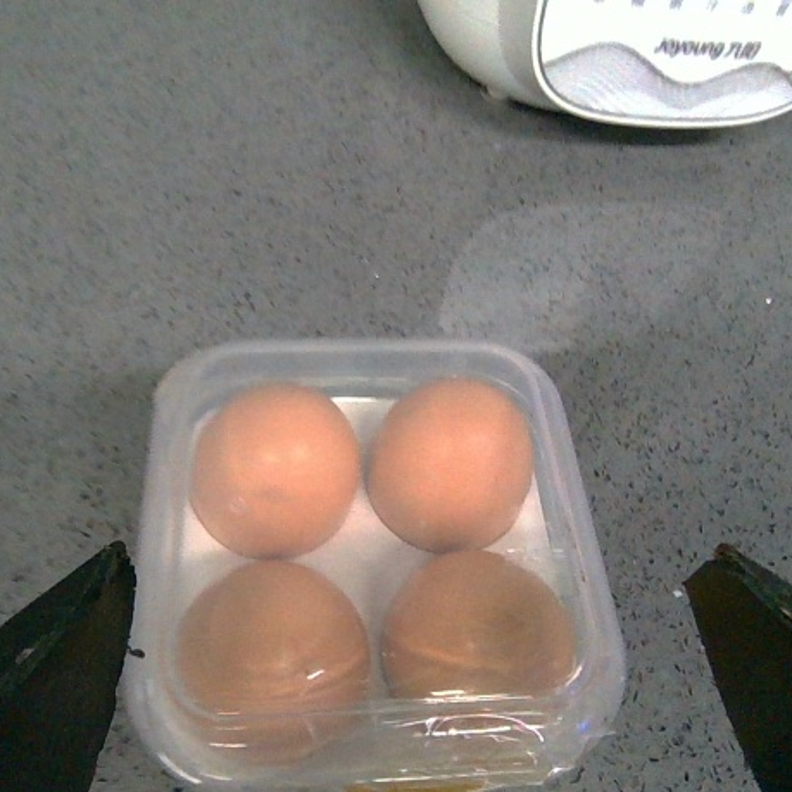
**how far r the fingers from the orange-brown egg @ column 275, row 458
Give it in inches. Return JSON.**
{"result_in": 2.1}

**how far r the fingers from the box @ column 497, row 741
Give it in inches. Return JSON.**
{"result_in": 1.9}

